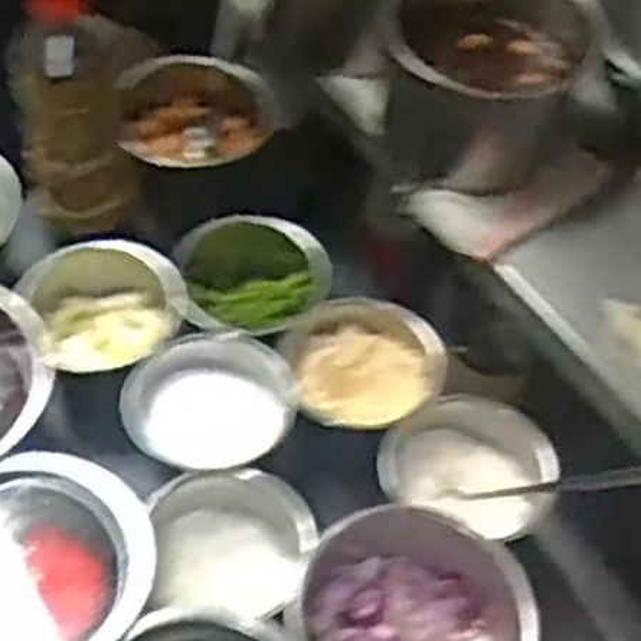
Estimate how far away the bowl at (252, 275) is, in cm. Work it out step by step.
Opposite edges: (173, 261), (331, 262)
Physical span ≈ 13.2 cm
Span in pixels = √((331 − 173)² + (262 − 261)²) = 158 px
Focal length ≈ 1040 px
Distance = focal length × physical span / span in pixels = 1040 × 13.2 / 158 = 86.9 cm
